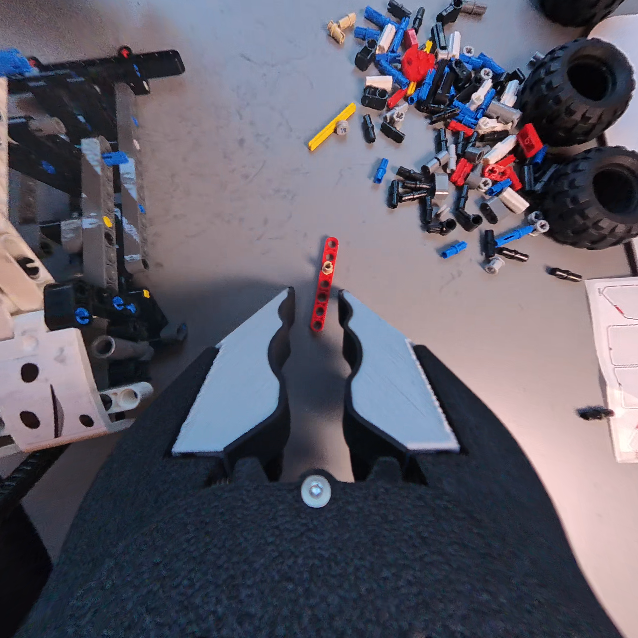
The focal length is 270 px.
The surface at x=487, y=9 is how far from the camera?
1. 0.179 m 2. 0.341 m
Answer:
1
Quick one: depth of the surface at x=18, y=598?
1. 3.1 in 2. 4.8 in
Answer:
2
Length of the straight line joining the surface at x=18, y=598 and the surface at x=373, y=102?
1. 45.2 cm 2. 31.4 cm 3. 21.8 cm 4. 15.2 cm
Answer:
2
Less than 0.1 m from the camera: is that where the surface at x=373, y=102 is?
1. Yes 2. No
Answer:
2
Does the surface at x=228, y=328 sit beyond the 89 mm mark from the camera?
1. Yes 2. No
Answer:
1
